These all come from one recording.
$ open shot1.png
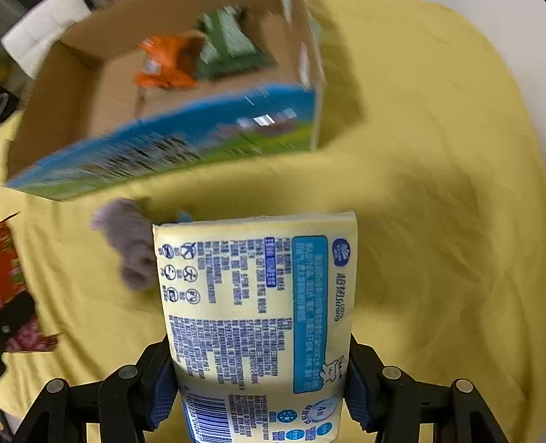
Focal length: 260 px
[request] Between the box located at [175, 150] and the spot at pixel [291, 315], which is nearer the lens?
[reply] Closer: the spot at pixel [291, 315]
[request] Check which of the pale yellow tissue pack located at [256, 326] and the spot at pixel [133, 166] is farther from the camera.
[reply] The spot at pixel [133, 166] is the more distant one.
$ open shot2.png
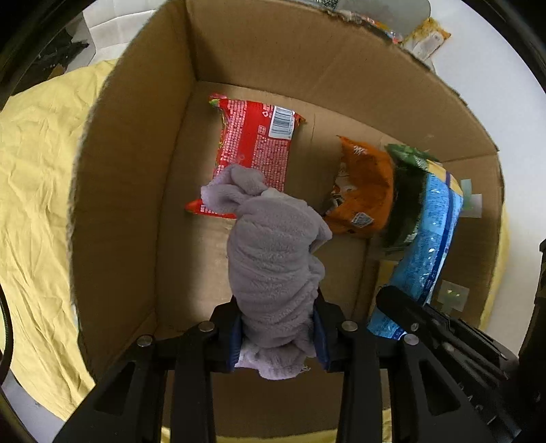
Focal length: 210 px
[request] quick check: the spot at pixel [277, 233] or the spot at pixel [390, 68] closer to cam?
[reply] The spot at pixel [277, 233], it seems.
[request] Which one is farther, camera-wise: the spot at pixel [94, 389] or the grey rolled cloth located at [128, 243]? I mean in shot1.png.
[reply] The grey rolled cloth located at [128, 243] lies farther out.
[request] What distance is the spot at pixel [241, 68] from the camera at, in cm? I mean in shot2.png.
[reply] About 12.9 centimetres.
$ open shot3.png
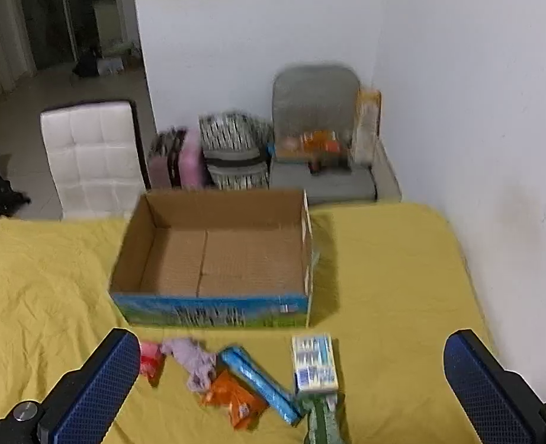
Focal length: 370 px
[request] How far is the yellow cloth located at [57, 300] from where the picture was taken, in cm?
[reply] Looks like 62.1 centimetres.
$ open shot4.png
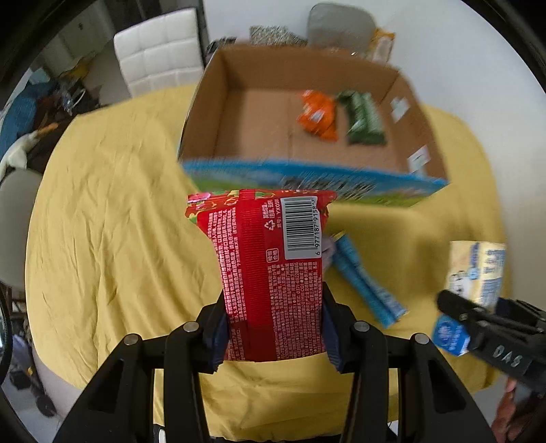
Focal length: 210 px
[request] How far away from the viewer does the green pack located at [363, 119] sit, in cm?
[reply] Its depth is about 31.6 centimetres.
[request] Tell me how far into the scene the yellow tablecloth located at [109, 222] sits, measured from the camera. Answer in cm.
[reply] It's 28.5 centimetres away.
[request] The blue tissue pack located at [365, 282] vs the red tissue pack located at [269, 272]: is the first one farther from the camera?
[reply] Yep.
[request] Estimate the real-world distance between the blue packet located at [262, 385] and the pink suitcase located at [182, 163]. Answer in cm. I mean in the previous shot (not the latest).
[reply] Roughly 106.0 centimetres.
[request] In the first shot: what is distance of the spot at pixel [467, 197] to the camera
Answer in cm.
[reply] About 20.7 centimetres from the camera.
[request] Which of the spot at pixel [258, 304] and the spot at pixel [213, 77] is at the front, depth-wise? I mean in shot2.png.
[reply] It's the spot at pixel [258, 304].
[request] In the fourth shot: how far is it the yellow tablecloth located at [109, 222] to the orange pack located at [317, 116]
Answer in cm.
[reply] About 40.9 centimetres, straight-line.
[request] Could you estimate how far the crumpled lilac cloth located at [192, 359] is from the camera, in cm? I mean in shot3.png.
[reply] About 51.7 centimetres.
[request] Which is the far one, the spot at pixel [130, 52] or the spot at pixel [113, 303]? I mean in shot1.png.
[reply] The spot at pixel [130, 52] is further.
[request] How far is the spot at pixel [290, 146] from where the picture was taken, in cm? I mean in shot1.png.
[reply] It's 22.6 centimetres away.
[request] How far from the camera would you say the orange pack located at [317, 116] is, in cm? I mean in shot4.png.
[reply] Roughly 31.4 centimetres from the viewpoint.
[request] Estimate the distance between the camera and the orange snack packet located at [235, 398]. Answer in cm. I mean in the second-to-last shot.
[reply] 47.2 centimetres or so.
